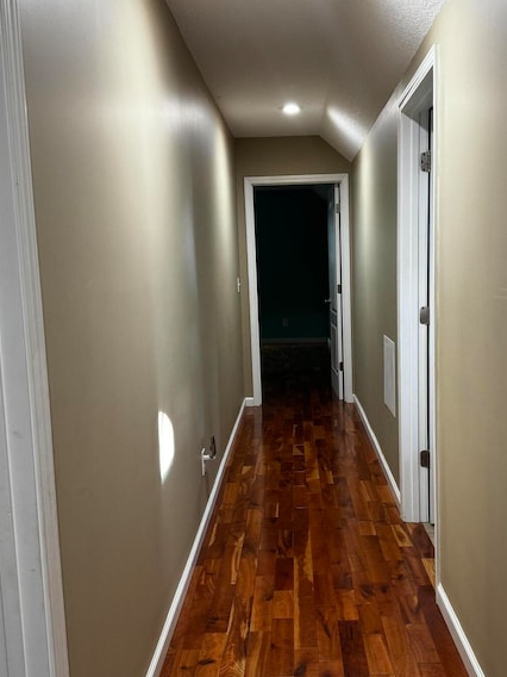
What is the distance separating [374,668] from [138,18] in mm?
2242

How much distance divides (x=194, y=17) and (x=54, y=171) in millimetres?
1945

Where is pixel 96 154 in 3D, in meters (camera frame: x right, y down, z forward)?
(-0.38, -0.45, 1.78)

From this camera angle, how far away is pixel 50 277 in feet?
4.60

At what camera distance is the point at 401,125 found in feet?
10.7

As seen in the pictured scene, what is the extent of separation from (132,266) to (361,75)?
2.16 metres

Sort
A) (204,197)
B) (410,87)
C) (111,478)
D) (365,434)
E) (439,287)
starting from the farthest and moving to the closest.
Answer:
(365,434), (204,197), (410,87), (439,287), (111,478)

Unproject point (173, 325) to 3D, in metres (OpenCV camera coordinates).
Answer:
(-0.31, -0.05, 2.72)

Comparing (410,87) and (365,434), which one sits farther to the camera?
(365,434)

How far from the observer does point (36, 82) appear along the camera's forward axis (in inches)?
54.0

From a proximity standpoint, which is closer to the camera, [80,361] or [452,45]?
[80,361]

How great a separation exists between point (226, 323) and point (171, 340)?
2.21 meters

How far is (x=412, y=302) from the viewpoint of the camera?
132 inches

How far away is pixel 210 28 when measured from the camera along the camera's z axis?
10.6 ft

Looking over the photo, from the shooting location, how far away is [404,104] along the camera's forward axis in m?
3.08

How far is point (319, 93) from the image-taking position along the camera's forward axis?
14.9ft

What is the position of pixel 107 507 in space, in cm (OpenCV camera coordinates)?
(-36, 41, 174)

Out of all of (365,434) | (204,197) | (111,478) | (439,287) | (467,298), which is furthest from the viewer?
(365,434)

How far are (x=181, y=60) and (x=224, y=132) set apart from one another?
1981 mm

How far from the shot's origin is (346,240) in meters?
6.05

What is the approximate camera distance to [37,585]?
1.28 meters

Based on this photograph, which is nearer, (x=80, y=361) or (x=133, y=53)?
(x=80, y=361)

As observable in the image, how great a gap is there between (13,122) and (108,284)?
656mm
